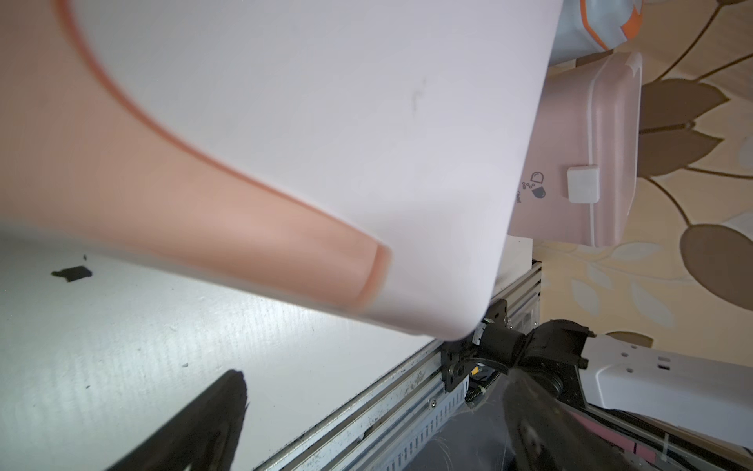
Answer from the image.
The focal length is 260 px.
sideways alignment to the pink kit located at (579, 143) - 0.245 m right
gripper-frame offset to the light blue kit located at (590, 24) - 0.208 m right, then 0.143 m up, then 0.248 m forward
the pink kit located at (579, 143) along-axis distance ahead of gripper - 0.264 m
